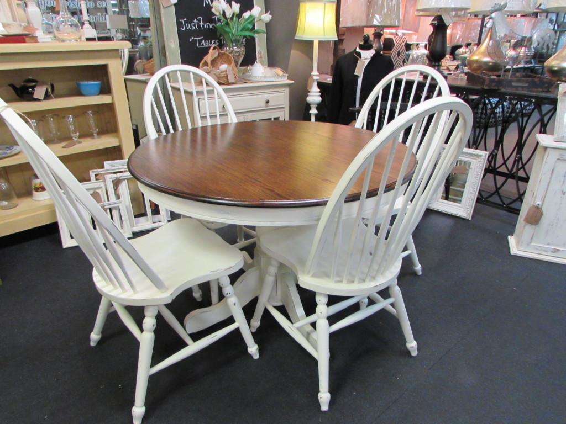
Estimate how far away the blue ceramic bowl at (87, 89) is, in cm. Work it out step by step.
Opposite edges: (77, 86), (101, 85)
Real span ≈ 14.3 cm
Apparent span = sqrt((101 - 77)^2 + (86 - 85)^2) = 24 px
Focal length ≈ 370 px
Distance from the camera = focal length * real span / apparent span = 370 * 14.3 / 24 = 220.5 cm
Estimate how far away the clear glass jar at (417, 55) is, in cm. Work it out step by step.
Opposite edges: (421, 42), (421, 64)
Real span ≈ 19.3 cm
Apparent span = 64 - 42 = 22 px
Distance from the camera = focal length * real span / apparent span = 370 * 19.3 / 22 = 324.6 cm
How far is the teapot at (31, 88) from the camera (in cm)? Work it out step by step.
Opposite edges: (8, 86), (53, 84)
Real span ≈ 24.5 cm
Apparent span = sqrt((53 - 8)^2 + (86 - 84)^2) = 45 px
Distance from the camera = focal length * real span / apparent span = 370 * 24.5 / 45 = 201.4 cm
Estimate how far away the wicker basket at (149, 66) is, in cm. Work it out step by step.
Opposite edges: (150, 58), (152, 75)
Real span ≈ 11.7 cm
Apparent span = sqrt((152 - 150)^2 + (75 - 58)^2) = 17 px
Distance from the camera = focal length * real span / apparent span = 370 * 11.7 / 17 = 254.6 cm
